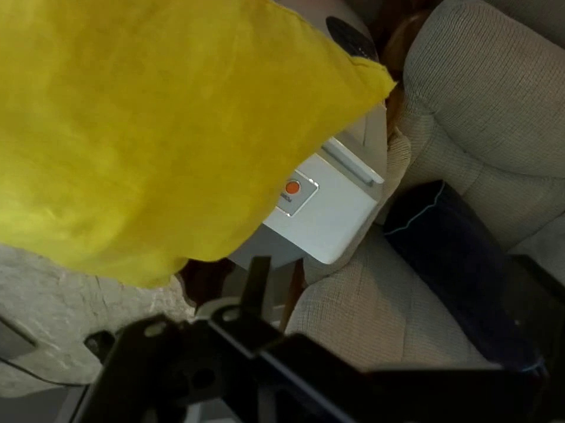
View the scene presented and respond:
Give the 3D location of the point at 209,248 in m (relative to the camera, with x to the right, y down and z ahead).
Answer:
(-0.066, 0.033, 0.397)

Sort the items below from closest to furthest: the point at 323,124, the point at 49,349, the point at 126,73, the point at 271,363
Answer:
the point at 271,363 < the point at 126,73 < the point at 323,124 < the point at 49,349

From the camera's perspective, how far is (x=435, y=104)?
0.797 m

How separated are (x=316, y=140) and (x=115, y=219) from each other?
6.61 inches

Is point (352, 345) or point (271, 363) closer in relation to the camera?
point (271, 363)

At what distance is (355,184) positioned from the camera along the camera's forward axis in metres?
0.475

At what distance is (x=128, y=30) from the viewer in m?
0.260

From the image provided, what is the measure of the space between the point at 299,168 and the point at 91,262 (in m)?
0.225

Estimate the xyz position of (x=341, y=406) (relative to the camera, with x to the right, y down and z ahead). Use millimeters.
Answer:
(10, 34, 75)

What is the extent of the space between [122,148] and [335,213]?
0.268m

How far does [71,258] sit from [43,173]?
5.60 inches

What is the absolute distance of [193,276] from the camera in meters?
1.065

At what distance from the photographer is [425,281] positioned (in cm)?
89.3

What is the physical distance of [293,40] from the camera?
31.2 centimetres

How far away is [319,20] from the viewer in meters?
0.666

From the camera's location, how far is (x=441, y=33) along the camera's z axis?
2.396 feet
